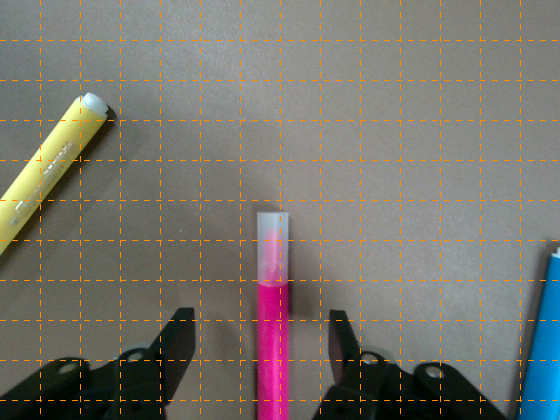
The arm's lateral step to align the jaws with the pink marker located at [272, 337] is 0.6 cm to the right.
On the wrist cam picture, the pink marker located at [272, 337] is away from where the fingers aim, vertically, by 0.3 cm up.
